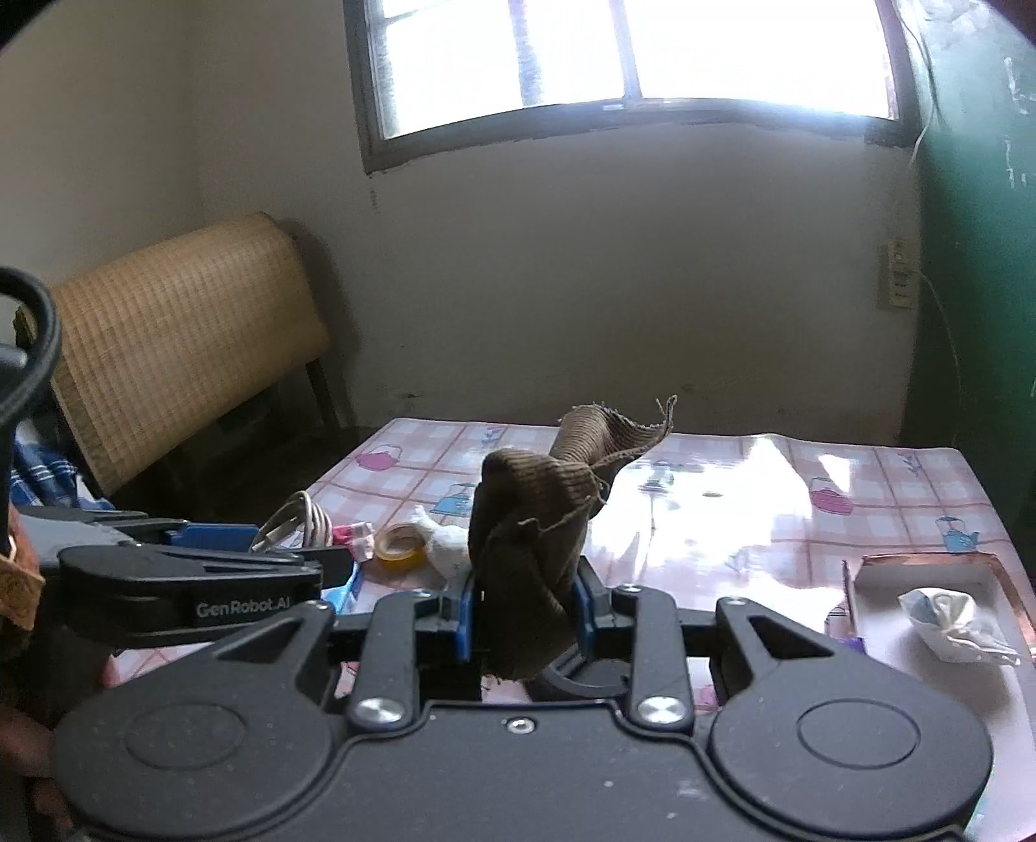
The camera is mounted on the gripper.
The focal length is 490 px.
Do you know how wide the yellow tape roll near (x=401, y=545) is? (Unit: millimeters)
54 mm
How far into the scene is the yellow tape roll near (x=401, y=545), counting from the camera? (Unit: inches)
20.1 in
